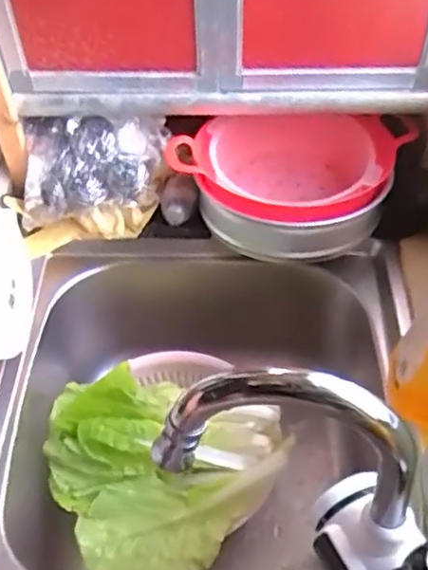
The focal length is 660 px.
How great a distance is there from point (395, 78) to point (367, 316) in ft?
0.800

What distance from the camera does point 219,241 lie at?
750mm

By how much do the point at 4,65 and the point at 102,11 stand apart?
0.389 ft

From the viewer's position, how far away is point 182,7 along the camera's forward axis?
0.629 m

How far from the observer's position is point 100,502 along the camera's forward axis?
2.121ft

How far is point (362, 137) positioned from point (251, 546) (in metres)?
0.453

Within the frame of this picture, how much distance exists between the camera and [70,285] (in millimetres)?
766

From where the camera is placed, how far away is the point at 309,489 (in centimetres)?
75.4

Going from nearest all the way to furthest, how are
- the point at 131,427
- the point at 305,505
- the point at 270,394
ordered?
the point at 270,394 < the point at 131,427 < the point at 305,505

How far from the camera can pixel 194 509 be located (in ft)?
2.111

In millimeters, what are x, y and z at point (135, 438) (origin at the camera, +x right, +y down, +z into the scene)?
(-79, 154, 652)

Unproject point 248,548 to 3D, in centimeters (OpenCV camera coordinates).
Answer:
(3.6, 27.8, 68.2)

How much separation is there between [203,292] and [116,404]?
0.578 ft

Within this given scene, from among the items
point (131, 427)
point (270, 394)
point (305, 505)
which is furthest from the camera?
point (305, 505)

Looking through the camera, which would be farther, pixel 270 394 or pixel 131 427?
pixel 131 427

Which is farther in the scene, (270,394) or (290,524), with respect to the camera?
(290,524)

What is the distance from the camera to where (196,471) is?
26.05 inches

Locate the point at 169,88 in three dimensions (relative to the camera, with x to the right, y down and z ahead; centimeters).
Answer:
(-4.7, -20.2, 70.0)

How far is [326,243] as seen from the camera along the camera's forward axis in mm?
688

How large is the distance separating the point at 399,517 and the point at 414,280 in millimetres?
390

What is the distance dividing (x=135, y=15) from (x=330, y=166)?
27.2cm

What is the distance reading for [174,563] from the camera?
603 millimetres

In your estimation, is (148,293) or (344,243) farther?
(148,293)
